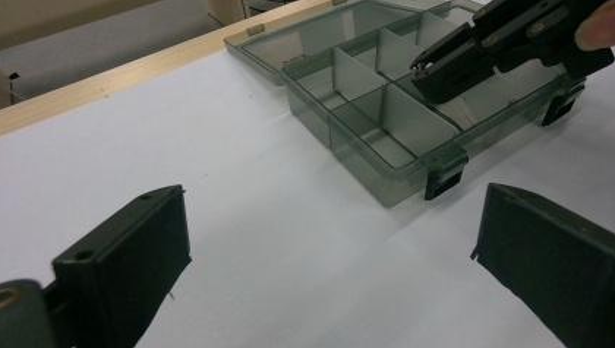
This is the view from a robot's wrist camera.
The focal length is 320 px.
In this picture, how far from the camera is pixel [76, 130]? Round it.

11 inches.

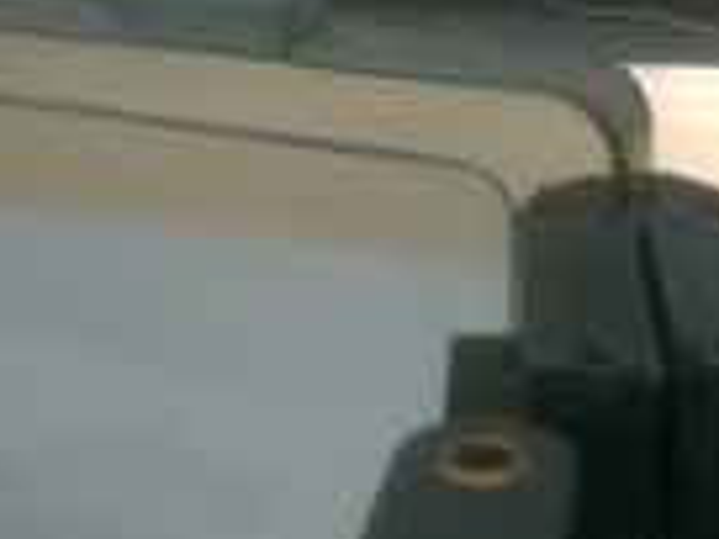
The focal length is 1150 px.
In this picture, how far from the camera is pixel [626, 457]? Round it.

3 inches.

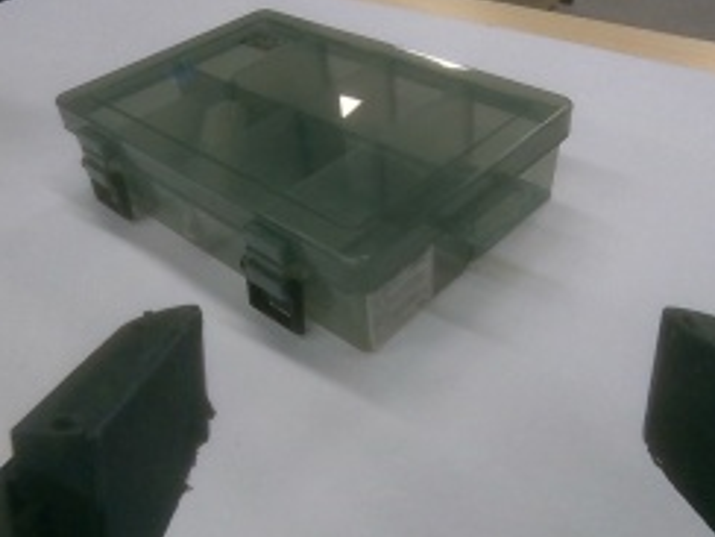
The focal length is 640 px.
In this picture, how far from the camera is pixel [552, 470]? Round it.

8 inches.

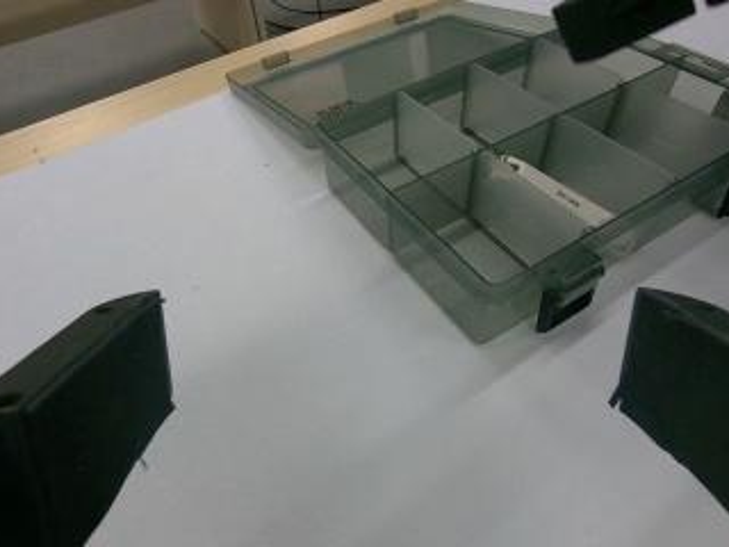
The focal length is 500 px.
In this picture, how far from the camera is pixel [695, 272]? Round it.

9 inches.

